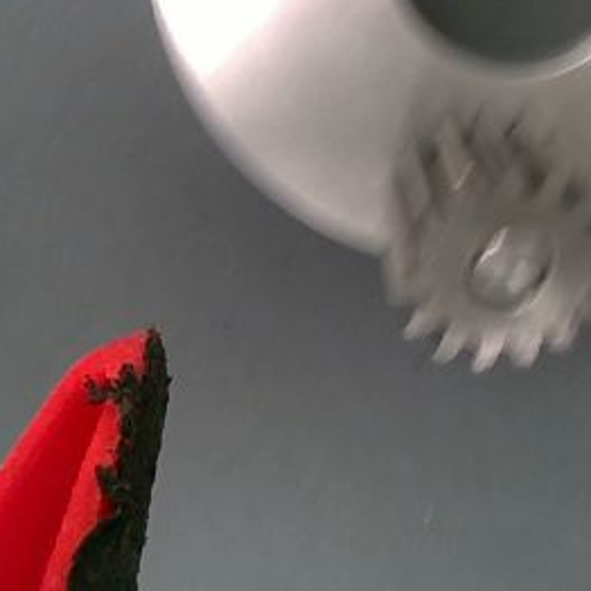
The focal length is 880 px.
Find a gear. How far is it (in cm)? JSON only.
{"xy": [501, 253], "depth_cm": 15.1}
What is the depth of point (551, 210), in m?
0.15
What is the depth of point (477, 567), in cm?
23.3
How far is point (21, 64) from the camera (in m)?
0.17
